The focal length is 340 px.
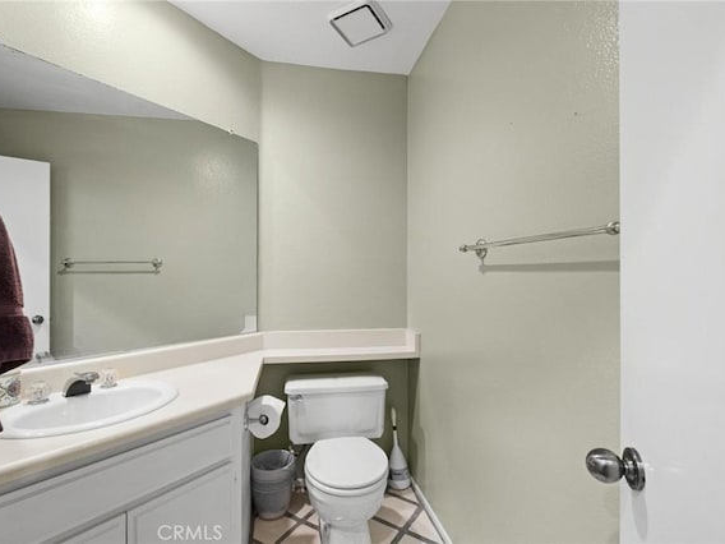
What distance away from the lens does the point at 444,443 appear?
62.9 inches

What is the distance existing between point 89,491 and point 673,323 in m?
1.24

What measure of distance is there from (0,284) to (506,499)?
148 cm

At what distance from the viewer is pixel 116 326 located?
140 centimetres

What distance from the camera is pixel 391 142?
6.91 ft

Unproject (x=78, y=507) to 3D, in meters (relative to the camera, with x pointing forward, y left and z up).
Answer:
(0.82, 0.69, -0.57)

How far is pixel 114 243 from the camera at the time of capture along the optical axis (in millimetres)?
1402

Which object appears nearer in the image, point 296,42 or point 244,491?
point 244,491

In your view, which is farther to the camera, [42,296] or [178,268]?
[178,268]

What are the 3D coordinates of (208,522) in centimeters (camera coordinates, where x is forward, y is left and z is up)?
(109, 50, -81)

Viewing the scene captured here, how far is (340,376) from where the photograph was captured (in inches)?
76.8

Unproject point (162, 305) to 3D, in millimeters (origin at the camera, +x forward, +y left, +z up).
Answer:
(1564, 927, -156)

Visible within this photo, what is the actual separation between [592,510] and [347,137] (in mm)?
1927

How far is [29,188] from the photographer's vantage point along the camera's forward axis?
1167 millimetres

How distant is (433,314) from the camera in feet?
5.67

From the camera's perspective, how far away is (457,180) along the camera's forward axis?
1494mm

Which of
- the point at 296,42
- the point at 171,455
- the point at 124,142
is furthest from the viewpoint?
the point at 296,42

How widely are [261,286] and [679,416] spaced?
178cm

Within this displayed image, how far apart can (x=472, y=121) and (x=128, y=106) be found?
4.71ft

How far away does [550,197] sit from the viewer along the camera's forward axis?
0.96m

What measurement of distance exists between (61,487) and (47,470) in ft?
0.19

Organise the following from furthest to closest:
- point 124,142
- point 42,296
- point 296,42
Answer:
point 296,42 > point 124,142 > point 42,296
